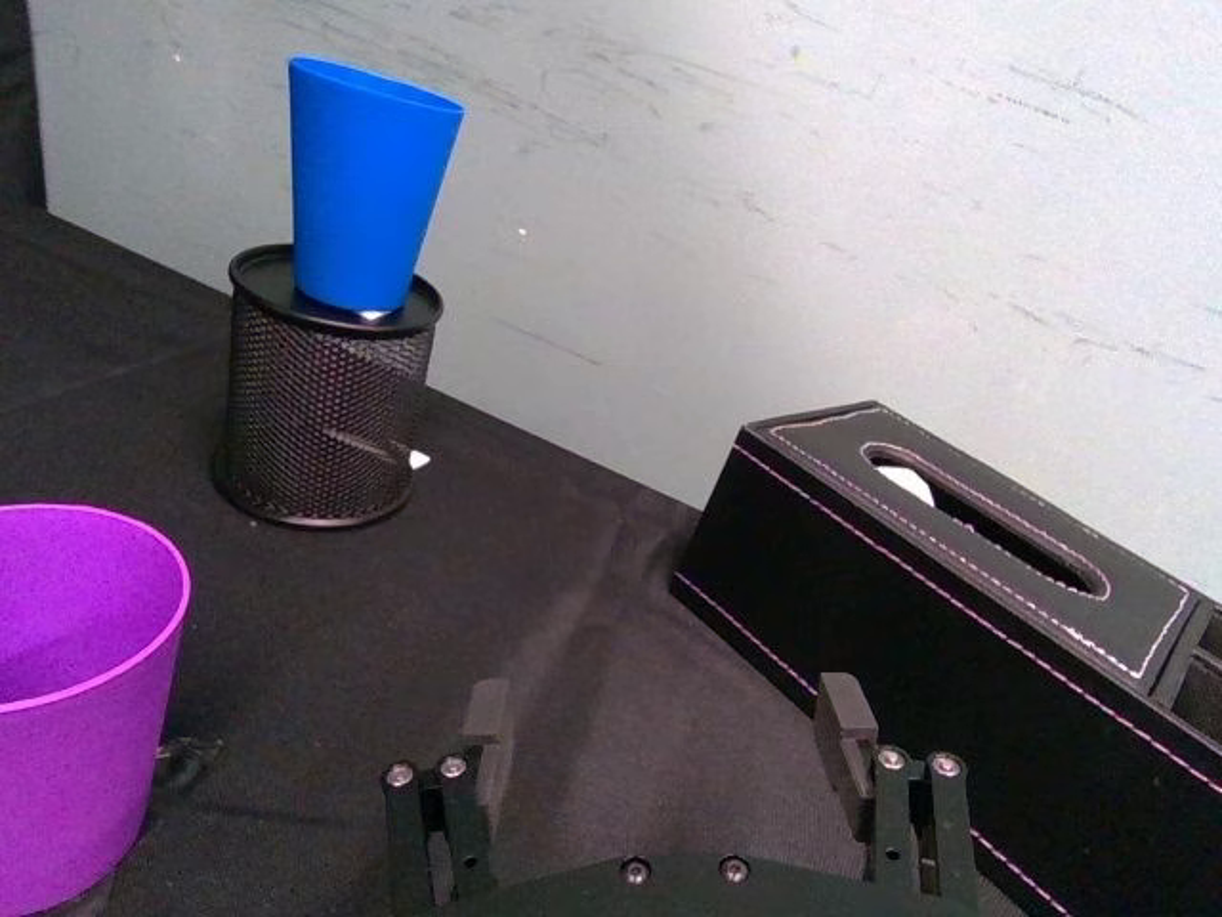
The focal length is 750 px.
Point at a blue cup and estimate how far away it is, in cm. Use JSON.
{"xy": [375, 134], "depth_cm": 25.5}
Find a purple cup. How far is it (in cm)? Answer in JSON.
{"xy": [96, 587], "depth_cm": 18.7}
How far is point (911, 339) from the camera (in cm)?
61.5
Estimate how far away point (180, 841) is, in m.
0.20
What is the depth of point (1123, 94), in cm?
50.6
